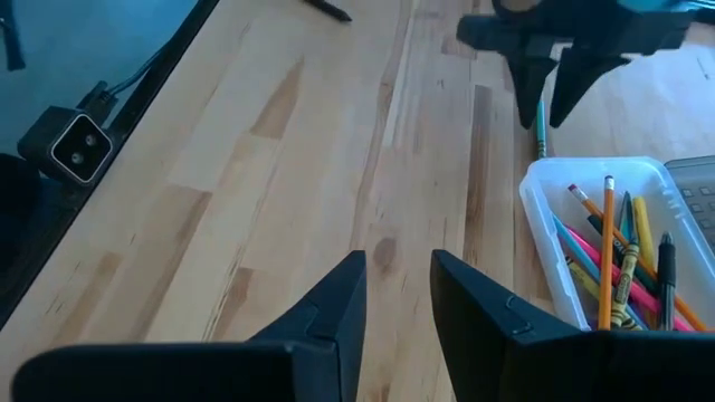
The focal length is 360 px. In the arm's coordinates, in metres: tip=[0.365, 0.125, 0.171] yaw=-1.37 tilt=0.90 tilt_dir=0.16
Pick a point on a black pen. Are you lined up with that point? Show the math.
Black pen: pixel (666, 249)
Going straight down, the gripper lands at: (366, 353)
Gap right in the image ≈ 0.250 m
Gap up in the image ≈ 0.081 m
Image right, in the arm's axes = (cos(yaw), sin(yaw)) = (cos(-1.37), sin(-1.37)) = (0.199, -0.980)
Image up, in the arm's axes = (-sin(yaw), cos(yaw)) = (0.980, 0.199)
Move = gap right × image right + gap up × image up = 0.250 × (0.199, -0.980) + 0.081 × (0.980, 0.199) = (0.129, -0.229) m
New position = tip + move = (0.365, 0.125) + (0.129, -0.229) = (0.494, -0.104) m
Length of the move = √(0.129² + (-0.229)²) = 0.263 m
Lined up (within 0.02 m)? 0.263 ≥ 0.02, so no
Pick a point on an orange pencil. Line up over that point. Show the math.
Orange pencil: pixel (577, 191)
Going straight down, the gripper lands at: (366, 353)
Gap right in the image ≈ 0.197 m
Gap up in the image ≈ 0.142 m
Image right, in the arm's axes = (cos(yaw), sin(yaw)) = (cos(-1.37), sin(-1.37)) = (0.199, -0.980)
Image up, in the arm's axes = (-sin(yaw), cos(yaw)) = (0.980, 0.199)
Move = gap right × image right + gap up × image up = 0.197 × (0.199, -0.980) + 0.142 × (0.980, 0.199) = (0.178, -0.165) m
New position = tip + move = (0.365, 0.125) + (0.178, -0.165) = (0.543, -0.040) m
Length of the move = √(0.178² + (-0.165)²) = 0.243 m
Lined up before moving (within 0.02 m)? 0.243 ≥ 0.02, so no
